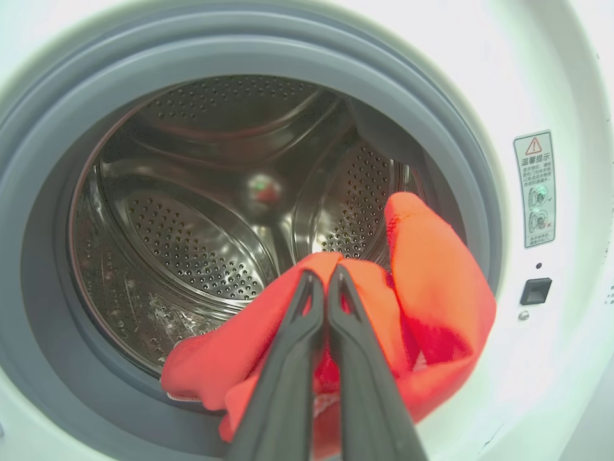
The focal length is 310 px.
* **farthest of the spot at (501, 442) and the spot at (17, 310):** the spot at (501, 442)
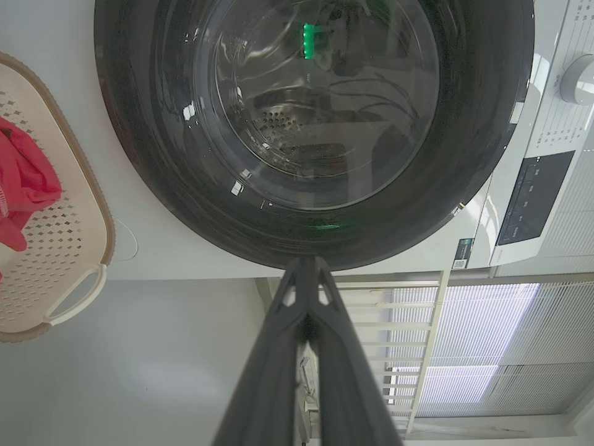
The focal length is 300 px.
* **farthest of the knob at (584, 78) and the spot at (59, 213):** the spot at (59, 213)
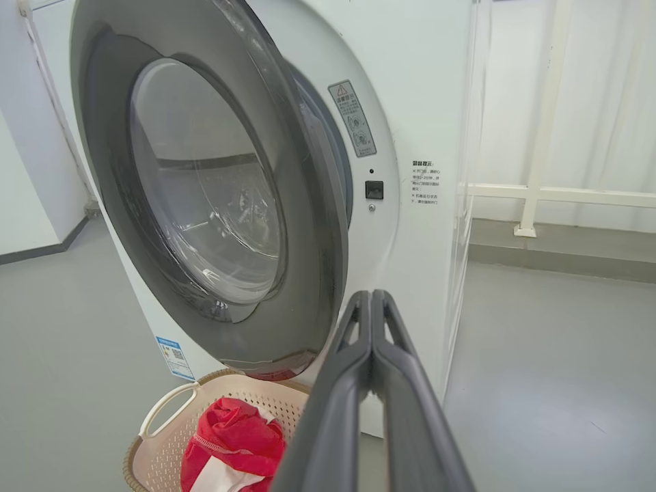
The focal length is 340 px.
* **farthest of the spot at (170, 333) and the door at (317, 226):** the spot at (170, 333)
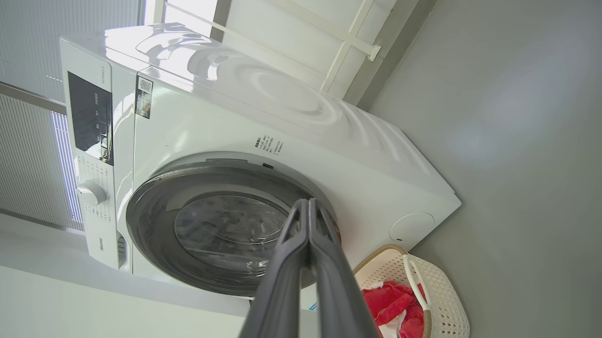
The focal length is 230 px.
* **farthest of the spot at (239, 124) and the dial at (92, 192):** the dial at (92, 192)
